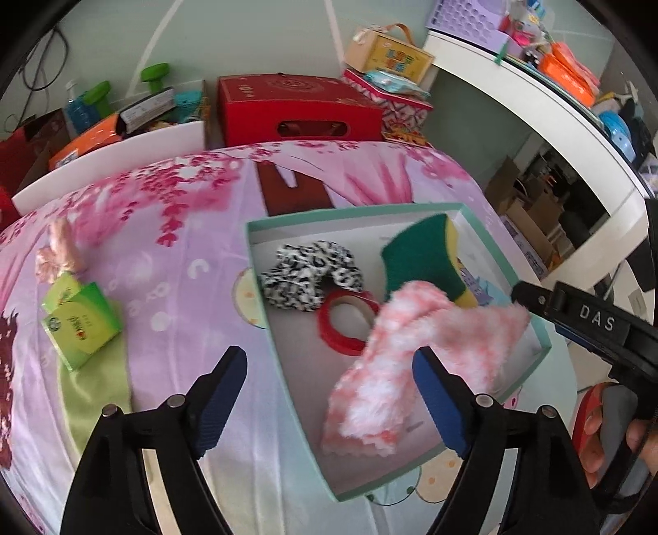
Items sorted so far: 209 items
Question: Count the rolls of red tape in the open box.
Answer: There is one roll of red tape in the box.

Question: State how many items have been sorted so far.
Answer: So far, 209 items have been sorted.

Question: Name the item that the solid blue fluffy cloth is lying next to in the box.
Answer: The fluffy cloth is pink and white, not blue.

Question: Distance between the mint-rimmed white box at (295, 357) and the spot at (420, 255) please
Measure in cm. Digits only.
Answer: 12.8

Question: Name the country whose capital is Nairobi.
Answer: Kenya

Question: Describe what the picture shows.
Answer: A black gripper with blue pads reaches toward an open box holding a scrunchie, red tape and a fluffy pink cloth on a table with a floral cover, with boxes and clutter behind it.

